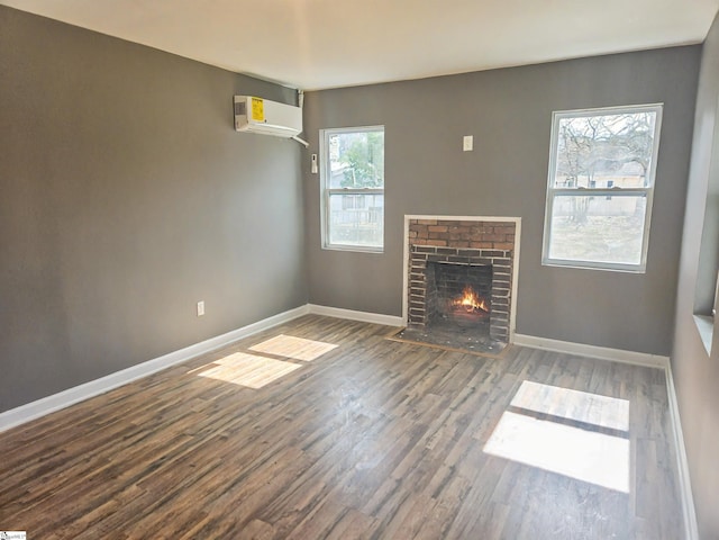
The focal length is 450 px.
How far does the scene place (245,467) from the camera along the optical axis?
2.32 m

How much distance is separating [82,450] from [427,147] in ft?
11.6

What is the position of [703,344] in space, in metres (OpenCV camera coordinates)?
(1.54, 0.33, 2.03)

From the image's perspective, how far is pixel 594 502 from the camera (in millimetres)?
2049

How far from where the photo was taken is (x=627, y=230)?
3.61 m

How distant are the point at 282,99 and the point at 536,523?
410cm

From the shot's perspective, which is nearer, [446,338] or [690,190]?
[690,190]

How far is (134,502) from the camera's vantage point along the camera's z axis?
2059 mm

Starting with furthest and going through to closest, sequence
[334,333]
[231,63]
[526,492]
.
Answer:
[334,333], [231,63], [526,492]

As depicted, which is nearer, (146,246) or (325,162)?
(146,246)

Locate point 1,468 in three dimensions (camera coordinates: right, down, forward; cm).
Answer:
(-182, 101, 231)

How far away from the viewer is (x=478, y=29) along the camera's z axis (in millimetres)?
2891

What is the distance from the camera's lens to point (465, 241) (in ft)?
14.0

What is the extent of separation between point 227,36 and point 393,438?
276 cm

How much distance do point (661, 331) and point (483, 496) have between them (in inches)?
93.0

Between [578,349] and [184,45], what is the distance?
3.89 meters

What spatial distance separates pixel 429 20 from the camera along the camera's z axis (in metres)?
2.72

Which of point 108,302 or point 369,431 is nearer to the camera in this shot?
point 369,431

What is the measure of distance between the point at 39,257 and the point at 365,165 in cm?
298

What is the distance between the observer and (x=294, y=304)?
5.00 metres

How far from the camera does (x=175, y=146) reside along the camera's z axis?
354 centimetres

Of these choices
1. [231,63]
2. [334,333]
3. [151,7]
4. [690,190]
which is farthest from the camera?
[334,333]

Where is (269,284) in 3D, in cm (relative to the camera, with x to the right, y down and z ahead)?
(-92, 14, 462)
